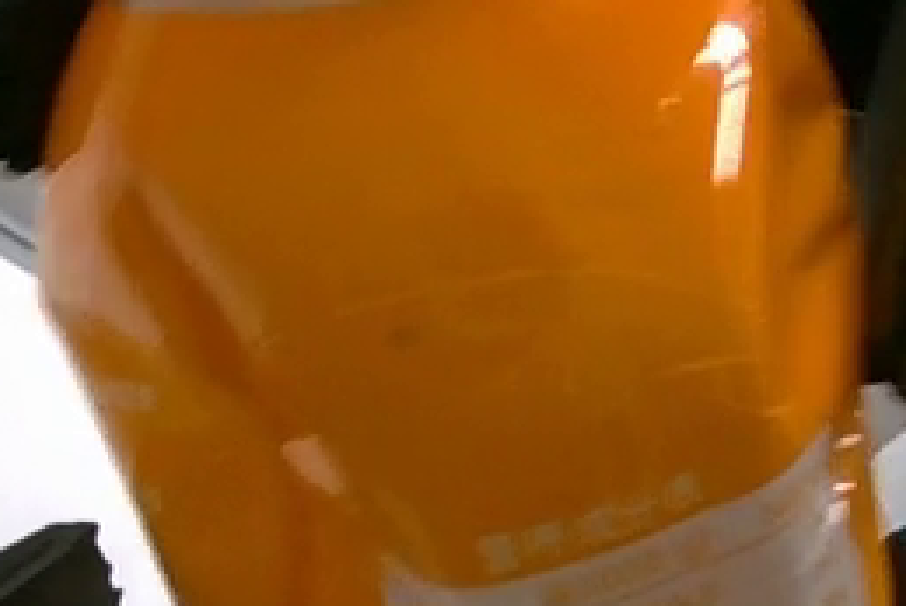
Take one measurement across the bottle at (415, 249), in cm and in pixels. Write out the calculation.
Real size ~ 5.9 cm
Edges: (78, 367), (842, 101)
Size in the image = sqrt((842 - 78)**2 + (367 - 101)**2) = 809 px
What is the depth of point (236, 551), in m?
0.10
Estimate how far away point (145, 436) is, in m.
0.10
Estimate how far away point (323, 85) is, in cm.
8.4
